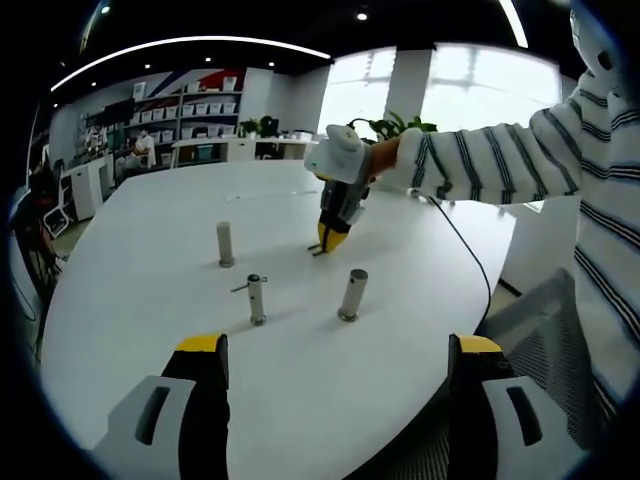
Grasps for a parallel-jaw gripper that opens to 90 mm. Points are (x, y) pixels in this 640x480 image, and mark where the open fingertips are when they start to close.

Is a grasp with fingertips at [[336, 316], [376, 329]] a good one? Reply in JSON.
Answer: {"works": false, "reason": "misses"}

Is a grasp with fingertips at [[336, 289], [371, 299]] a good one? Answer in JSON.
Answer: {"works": true}

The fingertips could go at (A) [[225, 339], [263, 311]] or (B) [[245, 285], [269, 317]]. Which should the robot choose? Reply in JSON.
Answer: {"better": "B", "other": "finger_hits_object"}

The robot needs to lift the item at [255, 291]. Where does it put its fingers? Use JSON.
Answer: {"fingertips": [[247, 291], [267, 309]]}

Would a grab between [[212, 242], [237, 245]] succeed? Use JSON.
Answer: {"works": true}

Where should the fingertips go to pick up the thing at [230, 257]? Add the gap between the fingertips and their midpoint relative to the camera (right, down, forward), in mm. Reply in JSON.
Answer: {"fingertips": [[211, 245], [238, 242]], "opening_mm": 41, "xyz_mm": [-157, -1, 275]}

